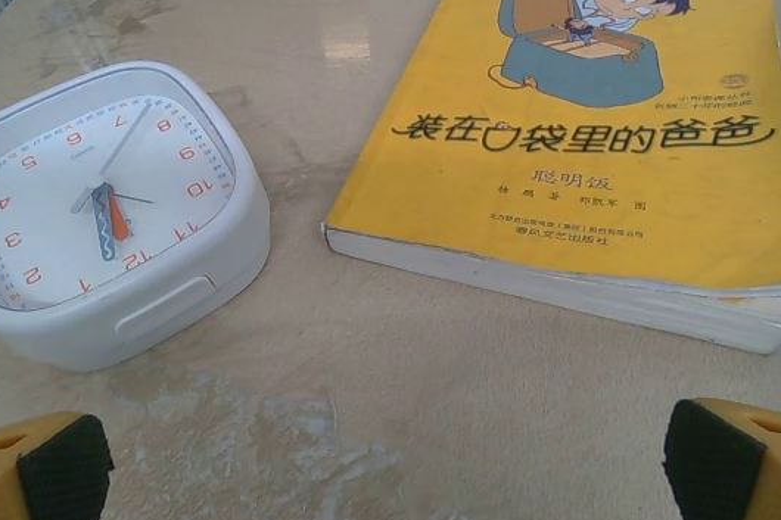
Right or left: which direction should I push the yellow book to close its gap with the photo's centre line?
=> left
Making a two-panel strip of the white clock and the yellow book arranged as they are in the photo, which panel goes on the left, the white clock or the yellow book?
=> the white clock
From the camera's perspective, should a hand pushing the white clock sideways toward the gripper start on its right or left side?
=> left
